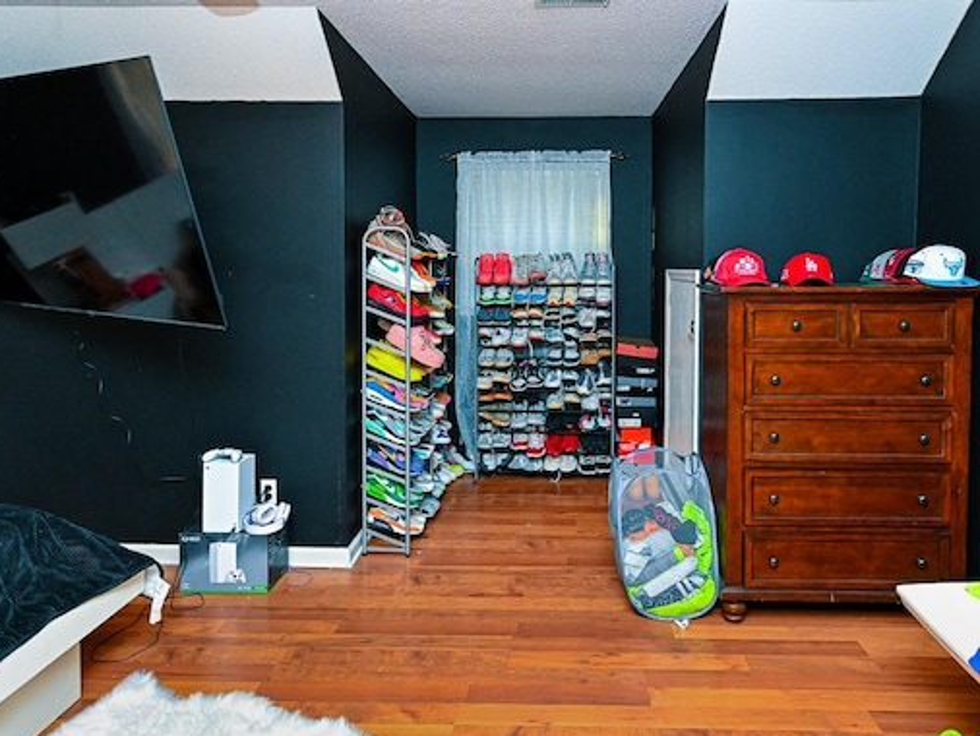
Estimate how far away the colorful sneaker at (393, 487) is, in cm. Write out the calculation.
Edges: (364, 480), (421, 503)
Actual size across the view ~ 28.6 cm
Size in pixels = sqrt((421 - 364)**2 + (503 - 480)**2) = 61 px
Focal length ~ 1250 px
Distance = focal length * actual size / size in pixels = 1250 * 28.6 / 61 = 586.1 cm
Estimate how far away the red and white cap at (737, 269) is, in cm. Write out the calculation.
Edges: (706, 270), (765, 266)
Actual size across the view ~ 22.1 cm
Size in pixels = sqrt((765 - 706)**2 + (270 - 266)**2) = 59 px
Distance = focal length * actual size / size in pixels = 1250 * 22.1 / 59 = 468.2 cm
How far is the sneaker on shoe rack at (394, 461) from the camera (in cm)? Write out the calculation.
Edges: (365, 451), (423, 471)
Actual size across the view ~ 28.7 cm
Size in pixels = sqrt((423 - 365)**2 + (471 - 451)**2) = 61 px
Distance = focal length * actual size / size in pixels = 1250 * 28.7 / 61 = 588.1 cm
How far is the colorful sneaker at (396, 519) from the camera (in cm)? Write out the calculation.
Edges: (366, 514), (425, 528)
Actual size across the view ~ 28.3 cm
Size in pixels = sqrt((425 - 366)**2 + (528 - 514)**2) = 61 px
Distance = focal length * actual size / size in pixels = 1250 * 28.3 / 61 = 579.9 cm
